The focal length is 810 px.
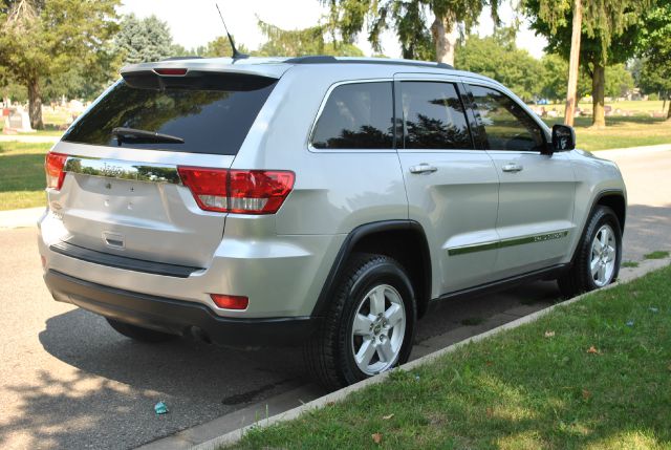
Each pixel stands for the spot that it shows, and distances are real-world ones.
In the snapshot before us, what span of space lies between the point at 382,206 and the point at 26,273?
469cm

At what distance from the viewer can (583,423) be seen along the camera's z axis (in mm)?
3715

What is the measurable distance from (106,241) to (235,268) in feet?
3.07

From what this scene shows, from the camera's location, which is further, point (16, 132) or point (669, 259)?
point (16, 132)

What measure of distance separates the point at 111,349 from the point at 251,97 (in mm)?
2217

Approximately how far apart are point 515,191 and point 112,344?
118 inches

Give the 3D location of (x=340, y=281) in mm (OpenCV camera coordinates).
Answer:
(25, 301, 4281)

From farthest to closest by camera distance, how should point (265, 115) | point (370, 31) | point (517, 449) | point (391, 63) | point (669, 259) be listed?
point (370, 31)
point (669, 259)
point (391, 63)
point (265, 115)
point (517, 449)

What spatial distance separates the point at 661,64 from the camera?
169 ft

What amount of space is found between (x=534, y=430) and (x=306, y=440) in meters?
1.03

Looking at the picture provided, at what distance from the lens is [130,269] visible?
420cm

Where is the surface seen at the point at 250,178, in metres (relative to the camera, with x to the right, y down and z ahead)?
(-0.41, -0.22, 3.89)

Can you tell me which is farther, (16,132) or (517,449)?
(16,132)

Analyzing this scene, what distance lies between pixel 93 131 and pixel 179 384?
1571 millimetres

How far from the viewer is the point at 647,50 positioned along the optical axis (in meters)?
50.8

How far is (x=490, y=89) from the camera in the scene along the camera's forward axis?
5.76 meters

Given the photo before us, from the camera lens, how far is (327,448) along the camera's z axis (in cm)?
348

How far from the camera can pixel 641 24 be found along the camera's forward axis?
4428 centimetres

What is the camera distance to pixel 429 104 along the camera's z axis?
16.9ft

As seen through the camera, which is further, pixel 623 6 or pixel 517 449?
pixel 623 6

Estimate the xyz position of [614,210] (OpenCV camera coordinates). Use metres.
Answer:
(2.48, -0.13, 7.15)

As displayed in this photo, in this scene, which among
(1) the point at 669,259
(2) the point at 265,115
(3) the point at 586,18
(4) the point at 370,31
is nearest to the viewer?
(2) the point at 265,115

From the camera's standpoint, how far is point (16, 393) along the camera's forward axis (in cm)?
461
